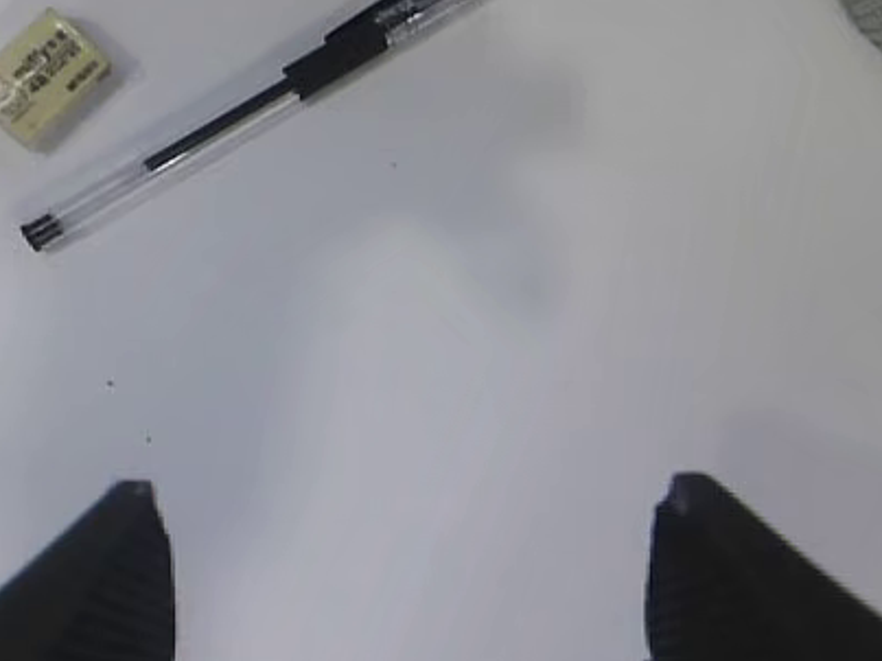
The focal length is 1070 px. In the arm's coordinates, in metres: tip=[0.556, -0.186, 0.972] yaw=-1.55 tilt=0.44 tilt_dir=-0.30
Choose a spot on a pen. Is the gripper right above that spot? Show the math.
Pen: at (405, 16)
Going straight down, the gripper lands at: (299, 364)
Error right in the image: about 0.031 m
Error up in the image: about 0.099 m
Image right, in the arm's axes = (cos(yaw), sin(yaw)) = (cos(-1.55), sin(-1.55)) = (0.021, -1.000)
Image up, in the arm's axes = (-sin(yaw), cos(yaw)) = (1.000, 0.021)
Move = error right * image right + error up * image up = 0.031 * (0.021, -1.000) + 0.099 * (1.000, 0.021) = (0.100, -0.029) m
Target = tip + move = (0.556, -0.186) + (0.100, -0.029) = (0.656, -0.215) m
Length of the move = sqrt(0.100^2 + (-0.029)^2) = 0.104 m
Lined up (within 0.02 m)? 0.104 >= 0.02, so no
